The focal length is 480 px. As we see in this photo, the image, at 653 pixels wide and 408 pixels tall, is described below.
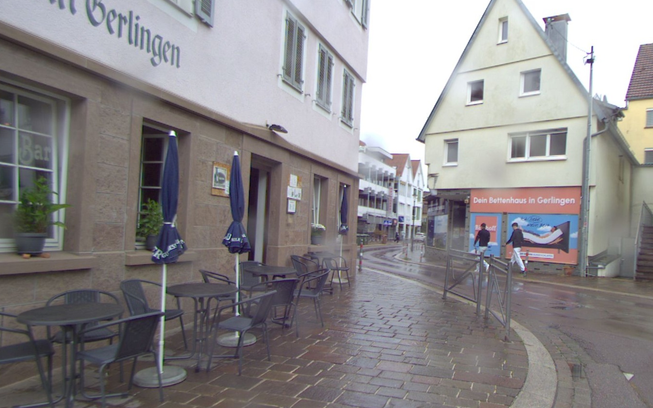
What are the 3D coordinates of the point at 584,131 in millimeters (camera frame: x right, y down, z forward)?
(9354, -2539, 16329)

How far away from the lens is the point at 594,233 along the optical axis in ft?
56.4

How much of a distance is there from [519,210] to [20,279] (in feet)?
57.7

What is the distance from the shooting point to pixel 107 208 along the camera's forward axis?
524 cm

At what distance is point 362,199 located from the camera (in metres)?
72.7

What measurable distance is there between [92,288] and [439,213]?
22062 mm

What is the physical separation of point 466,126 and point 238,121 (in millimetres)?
15004

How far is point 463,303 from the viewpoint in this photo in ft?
28.4

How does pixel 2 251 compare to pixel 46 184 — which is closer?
pixel 2 251

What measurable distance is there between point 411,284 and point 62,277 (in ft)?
25.5

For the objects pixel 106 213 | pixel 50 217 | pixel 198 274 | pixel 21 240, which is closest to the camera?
pixel 21 240

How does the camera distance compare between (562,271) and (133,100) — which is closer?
(133,100)

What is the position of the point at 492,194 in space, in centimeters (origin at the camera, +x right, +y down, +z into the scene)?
(703, -40, 1948)

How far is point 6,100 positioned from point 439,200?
22.7 m

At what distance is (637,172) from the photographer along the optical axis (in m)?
25.1

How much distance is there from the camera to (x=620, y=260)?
18939mm

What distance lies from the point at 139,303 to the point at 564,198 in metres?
16.2

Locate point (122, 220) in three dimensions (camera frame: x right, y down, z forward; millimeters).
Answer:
(-2170, 173, 5430)

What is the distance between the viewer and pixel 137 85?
5.50 meters

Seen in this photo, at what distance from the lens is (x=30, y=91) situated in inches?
187

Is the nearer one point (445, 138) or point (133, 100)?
point (133, 100)

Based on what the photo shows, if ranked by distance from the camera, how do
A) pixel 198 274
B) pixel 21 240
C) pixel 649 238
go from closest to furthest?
pixel 21 240 < pixel 198 274 < pixel 649 238

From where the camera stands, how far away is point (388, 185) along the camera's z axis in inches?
3015
